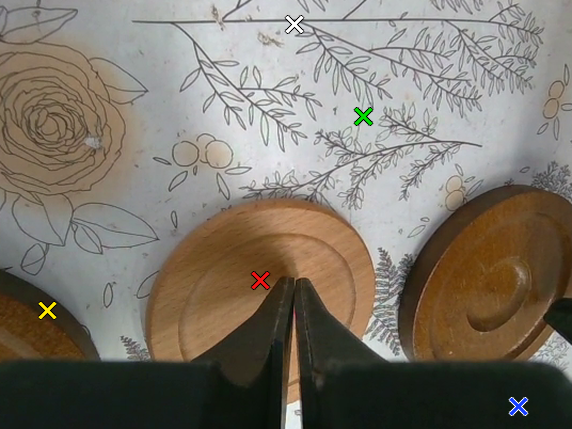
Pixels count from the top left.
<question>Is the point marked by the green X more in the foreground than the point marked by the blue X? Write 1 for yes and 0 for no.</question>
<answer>0</answer>
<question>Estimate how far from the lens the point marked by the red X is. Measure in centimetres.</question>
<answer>roughly 14.8 cm</answer>
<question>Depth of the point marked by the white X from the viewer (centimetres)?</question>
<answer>roughly 13.0 cm</answer>
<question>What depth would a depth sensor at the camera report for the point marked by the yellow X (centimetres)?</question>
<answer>roughly 12.3 cm</answer>
